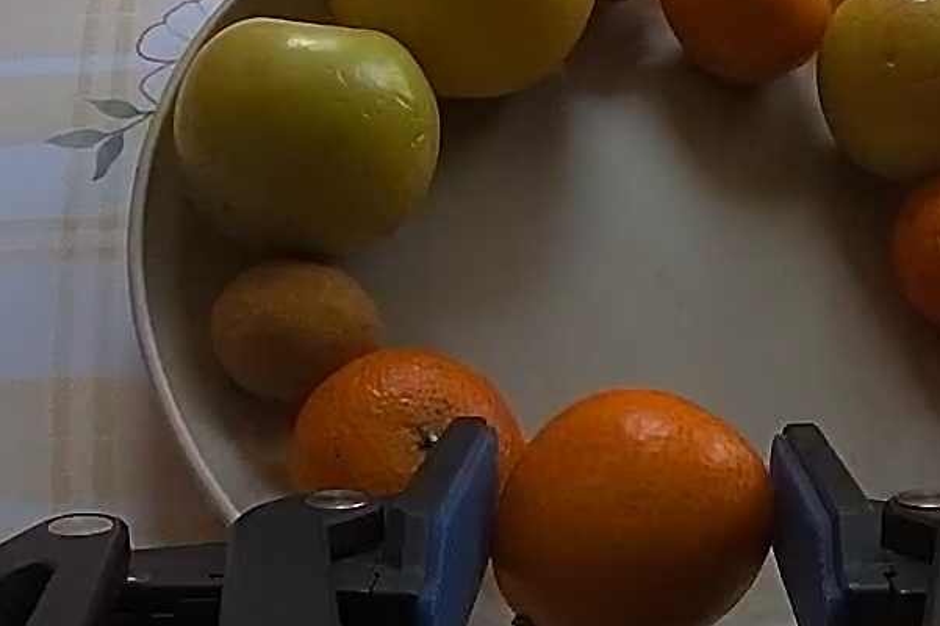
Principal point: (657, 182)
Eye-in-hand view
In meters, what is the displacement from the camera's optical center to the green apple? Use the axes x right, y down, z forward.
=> -0.054, -0.007, 0.191
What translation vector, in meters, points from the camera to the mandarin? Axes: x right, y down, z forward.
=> 0.001, 0.040, 0.128
